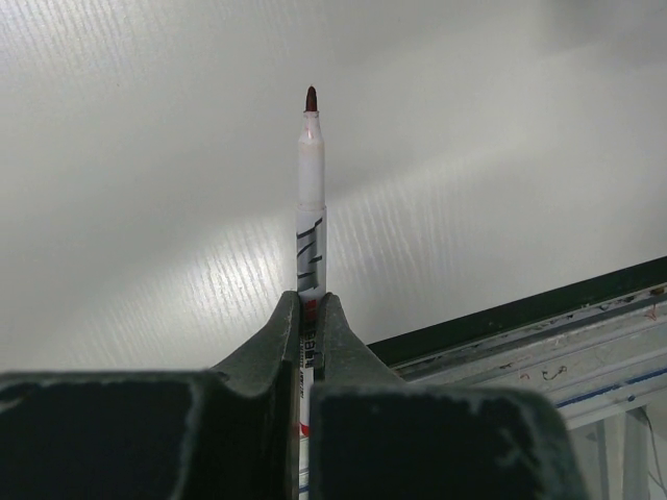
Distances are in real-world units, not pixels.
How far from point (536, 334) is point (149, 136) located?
0.877 feet

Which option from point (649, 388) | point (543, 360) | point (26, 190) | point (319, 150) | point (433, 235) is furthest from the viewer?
point (649, 388)

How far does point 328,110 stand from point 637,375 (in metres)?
0.299

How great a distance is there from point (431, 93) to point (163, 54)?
5.06 inches

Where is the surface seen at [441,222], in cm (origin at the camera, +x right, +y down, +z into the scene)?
(6.2, -1.7, 23.2)

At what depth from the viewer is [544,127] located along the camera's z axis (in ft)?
0.735

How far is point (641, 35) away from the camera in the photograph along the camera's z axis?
0.708ft

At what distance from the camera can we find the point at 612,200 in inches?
9.79

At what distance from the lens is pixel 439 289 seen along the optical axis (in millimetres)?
247

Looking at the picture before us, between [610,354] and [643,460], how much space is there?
0.544 meters

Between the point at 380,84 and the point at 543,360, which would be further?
the point at 543,360

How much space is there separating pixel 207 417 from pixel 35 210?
203 millimetres

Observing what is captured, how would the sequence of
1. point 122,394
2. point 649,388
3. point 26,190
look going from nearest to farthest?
1. point 122,394
2. point 26,190
3. point 649,388

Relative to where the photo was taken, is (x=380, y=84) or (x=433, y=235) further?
(x=433, y=235)

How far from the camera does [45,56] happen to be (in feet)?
0.562

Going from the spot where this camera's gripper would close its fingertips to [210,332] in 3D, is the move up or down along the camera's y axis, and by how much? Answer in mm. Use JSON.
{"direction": "down", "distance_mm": 26}

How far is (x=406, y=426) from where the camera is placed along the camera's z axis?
32mm

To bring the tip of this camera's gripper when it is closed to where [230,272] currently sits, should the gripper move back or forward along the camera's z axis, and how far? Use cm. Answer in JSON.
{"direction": "forward", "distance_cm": 7.0}

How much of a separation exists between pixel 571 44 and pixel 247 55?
0.547 feet

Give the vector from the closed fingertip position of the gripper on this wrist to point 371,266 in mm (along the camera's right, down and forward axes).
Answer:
(21, -11, 84)

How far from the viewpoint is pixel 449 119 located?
8.37 inches

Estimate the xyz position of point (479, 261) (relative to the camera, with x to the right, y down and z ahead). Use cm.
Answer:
(8.9, 0.6, 24.6)

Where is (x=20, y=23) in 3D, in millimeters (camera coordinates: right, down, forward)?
(-128, -94, 166)

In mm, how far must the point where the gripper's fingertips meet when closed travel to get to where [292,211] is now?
79

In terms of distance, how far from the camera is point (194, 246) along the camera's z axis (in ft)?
0.691

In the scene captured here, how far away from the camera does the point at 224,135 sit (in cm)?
19.5
